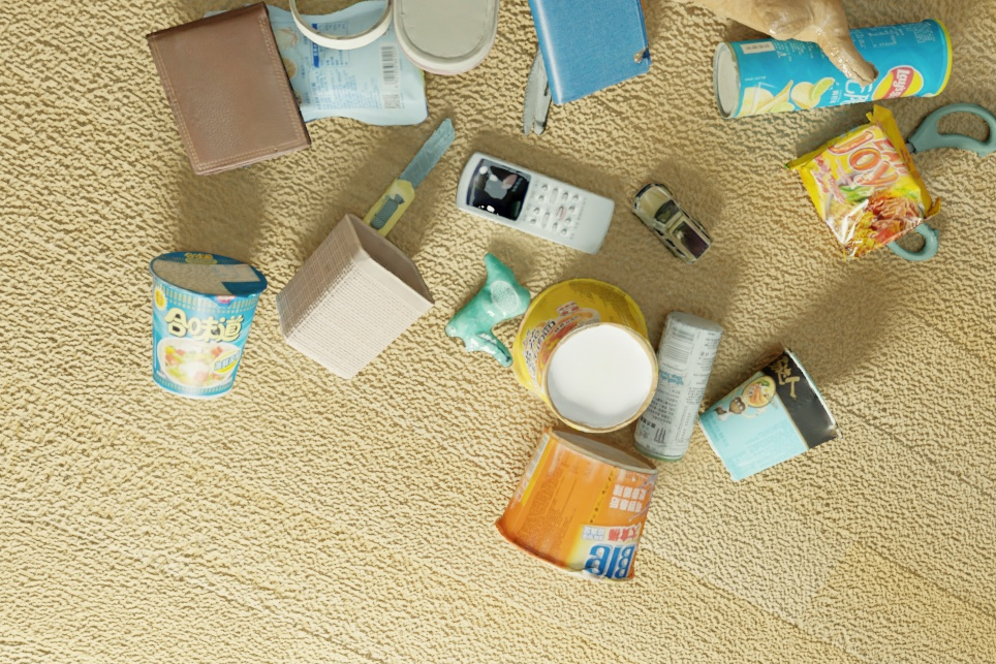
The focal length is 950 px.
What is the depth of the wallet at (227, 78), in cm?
79.4
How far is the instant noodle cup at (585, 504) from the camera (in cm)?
94.1
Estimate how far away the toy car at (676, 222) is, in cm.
92.5
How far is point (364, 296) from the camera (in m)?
0.811
